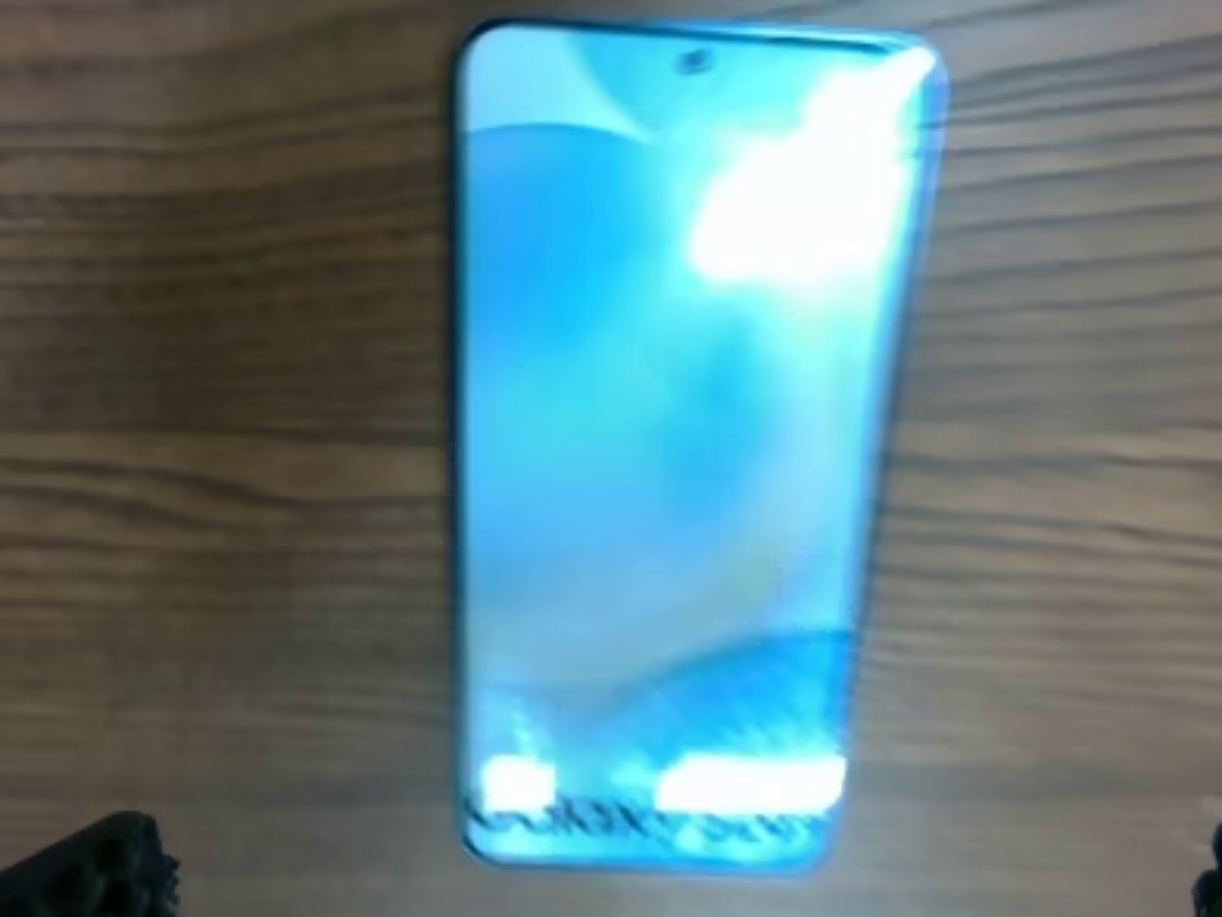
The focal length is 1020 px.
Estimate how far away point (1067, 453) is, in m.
0.190
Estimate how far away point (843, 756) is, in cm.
21.1
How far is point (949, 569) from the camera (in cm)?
19.7
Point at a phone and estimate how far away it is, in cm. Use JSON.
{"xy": [699, 160], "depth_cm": 16.1}
